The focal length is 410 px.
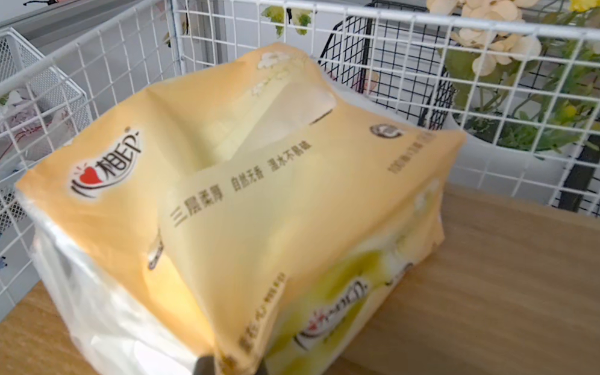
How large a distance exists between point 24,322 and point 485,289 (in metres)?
0.16

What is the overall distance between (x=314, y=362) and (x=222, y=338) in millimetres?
43

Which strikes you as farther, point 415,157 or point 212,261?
point 415,157

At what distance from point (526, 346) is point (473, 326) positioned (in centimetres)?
1.4

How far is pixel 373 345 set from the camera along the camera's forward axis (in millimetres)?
141

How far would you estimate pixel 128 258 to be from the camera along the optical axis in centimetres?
9.7

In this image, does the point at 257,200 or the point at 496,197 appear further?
the point at 496,197

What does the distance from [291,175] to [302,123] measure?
0.074 ft

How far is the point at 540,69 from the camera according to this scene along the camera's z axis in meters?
0.31

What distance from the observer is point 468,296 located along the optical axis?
0.16m

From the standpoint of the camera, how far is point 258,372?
0.277 feet

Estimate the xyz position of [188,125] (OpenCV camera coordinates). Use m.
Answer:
(-0.037, -0.019, 0.129)

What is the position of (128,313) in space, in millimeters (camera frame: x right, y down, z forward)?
(-41, 28, 92)

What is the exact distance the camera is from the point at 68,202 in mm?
105

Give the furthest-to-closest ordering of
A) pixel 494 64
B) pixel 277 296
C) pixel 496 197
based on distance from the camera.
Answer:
pixel 494 64, pixel 496 197, pixel 277 296

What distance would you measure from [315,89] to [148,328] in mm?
88

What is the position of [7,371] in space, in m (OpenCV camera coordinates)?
(-0.093, 0.055, 0.117)

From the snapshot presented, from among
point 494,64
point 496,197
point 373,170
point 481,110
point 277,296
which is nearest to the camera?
point 277,296

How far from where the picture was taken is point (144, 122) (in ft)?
0.41

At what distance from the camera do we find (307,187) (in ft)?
0.35

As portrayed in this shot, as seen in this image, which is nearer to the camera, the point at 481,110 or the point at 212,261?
the point at 212,261

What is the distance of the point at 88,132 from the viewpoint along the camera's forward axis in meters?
0.13

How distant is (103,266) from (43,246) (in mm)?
30
